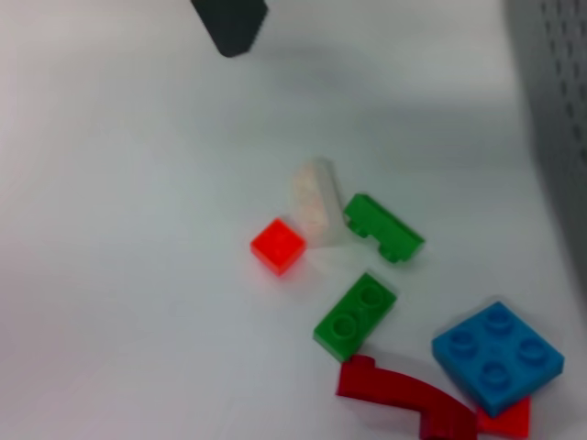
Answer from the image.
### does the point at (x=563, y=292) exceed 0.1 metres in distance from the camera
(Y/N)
Y

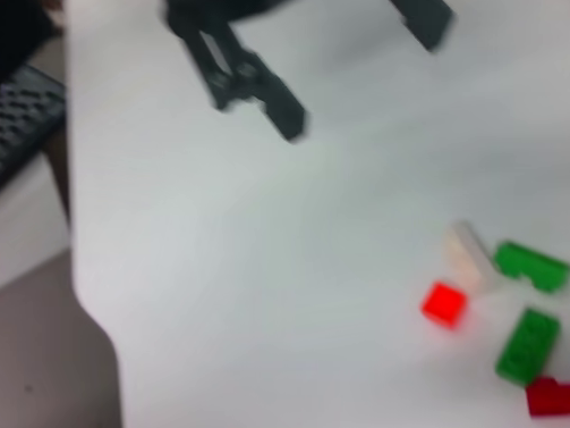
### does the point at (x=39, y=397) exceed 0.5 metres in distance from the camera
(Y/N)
Y

